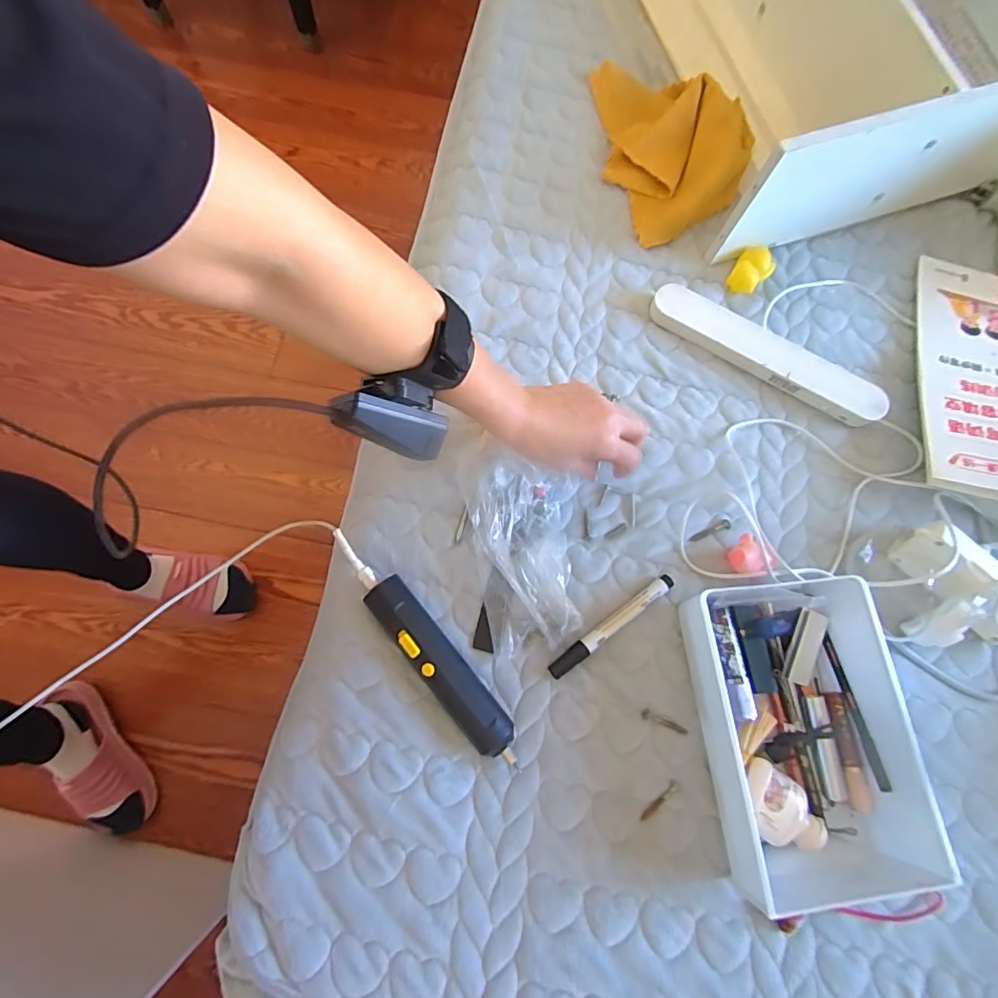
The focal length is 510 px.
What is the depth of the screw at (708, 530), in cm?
48.9
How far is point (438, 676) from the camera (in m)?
0.400
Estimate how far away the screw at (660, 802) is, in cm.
41.6
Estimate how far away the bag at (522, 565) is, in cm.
43.3
